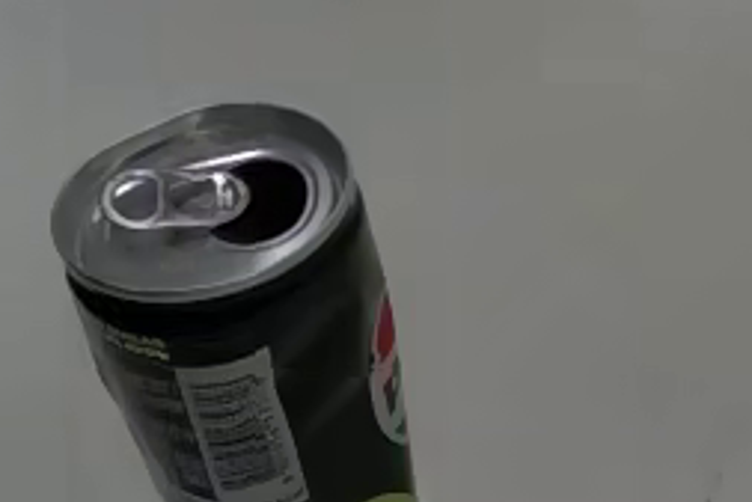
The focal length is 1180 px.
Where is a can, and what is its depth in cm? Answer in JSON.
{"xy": [242, 304], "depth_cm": 18.3}
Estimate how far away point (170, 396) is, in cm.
19.5
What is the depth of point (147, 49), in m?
0.44
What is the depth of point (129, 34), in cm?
45.1
